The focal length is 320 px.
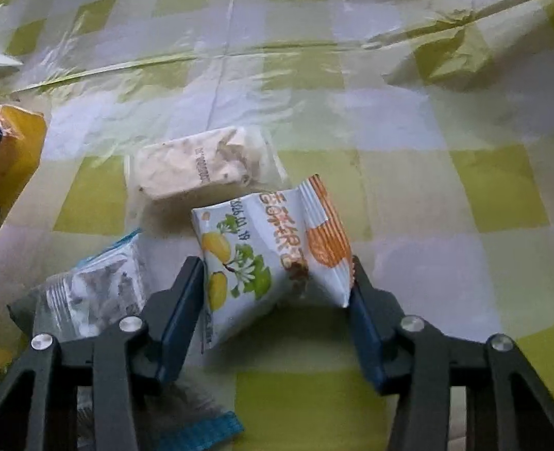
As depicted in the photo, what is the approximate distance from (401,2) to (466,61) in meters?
0.081

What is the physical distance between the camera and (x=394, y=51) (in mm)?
193

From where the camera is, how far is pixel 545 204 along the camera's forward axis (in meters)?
0.134

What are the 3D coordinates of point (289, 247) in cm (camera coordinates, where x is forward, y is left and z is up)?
(10.5, -0.4, -0.7)

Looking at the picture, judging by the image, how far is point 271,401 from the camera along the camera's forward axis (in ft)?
0.343

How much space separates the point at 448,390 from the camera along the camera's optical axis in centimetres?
5.6

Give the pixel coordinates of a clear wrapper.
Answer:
(201, 166)

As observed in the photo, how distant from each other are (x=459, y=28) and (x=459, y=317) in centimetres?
19.3

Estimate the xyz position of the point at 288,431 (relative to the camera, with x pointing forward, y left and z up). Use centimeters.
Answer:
(9.8, -0.4, -7.6)

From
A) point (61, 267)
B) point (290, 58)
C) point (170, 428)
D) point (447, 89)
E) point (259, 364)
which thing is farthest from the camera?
point (290, 58)

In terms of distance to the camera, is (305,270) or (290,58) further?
(290,58)

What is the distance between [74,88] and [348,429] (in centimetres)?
30.3

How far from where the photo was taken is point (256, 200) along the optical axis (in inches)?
4.63

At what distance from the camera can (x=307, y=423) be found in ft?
0.326

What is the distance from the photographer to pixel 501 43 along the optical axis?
0.148m

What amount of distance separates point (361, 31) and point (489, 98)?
113 millimetres

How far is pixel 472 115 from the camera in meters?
0.166

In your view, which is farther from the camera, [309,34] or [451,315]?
[309,34]
